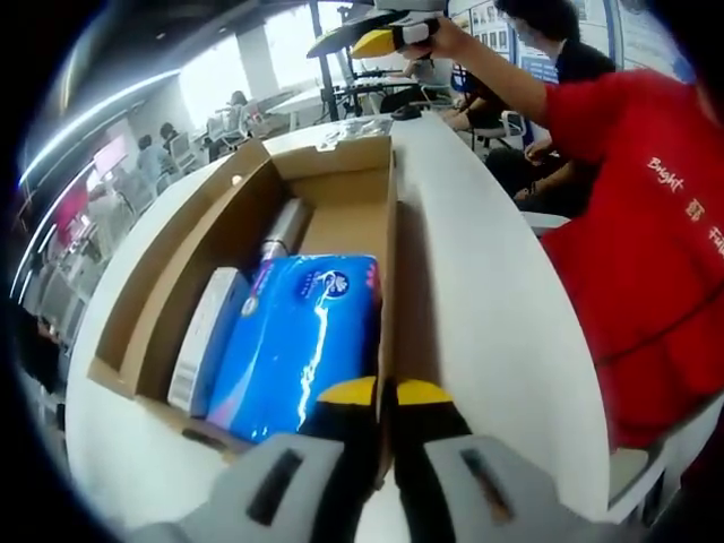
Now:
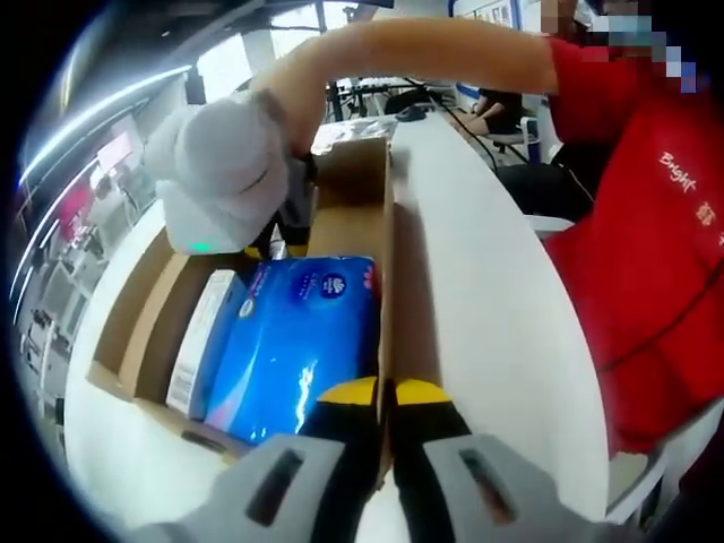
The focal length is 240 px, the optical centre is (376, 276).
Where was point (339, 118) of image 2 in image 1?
[335, 117]
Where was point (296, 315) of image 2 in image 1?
[299, 313]
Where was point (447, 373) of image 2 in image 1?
[448, 373]
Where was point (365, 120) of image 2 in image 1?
[361, 119]
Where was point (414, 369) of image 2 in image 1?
[415, 368]
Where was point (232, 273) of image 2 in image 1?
[234, 271]
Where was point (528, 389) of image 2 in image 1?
[528, 386]
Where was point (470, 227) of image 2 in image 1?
[469, 226]
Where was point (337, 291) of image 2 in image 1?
[340, 289]
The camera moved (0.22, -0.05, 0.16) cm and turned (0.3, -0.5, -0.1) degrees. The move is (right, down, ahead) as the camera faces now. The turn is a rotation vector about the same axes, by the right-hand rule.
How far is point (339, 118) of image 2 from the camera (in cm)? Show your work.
In image 1: (335, 117)
Lens distortion: too large to triangulate
Depth by eye: about 85.9 cm
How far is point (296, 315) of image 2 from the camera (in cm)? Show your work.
In image 1: (299, 313)
Lens distortion: small
Corrected for the turn = (299, 313) rotated by (-0.3, 0.5, 0.1) degrees = (301, 314)
Shift in x = 301 - 296 = 5 px, too small to triangulate
Depth by eye: about 14.1 cm
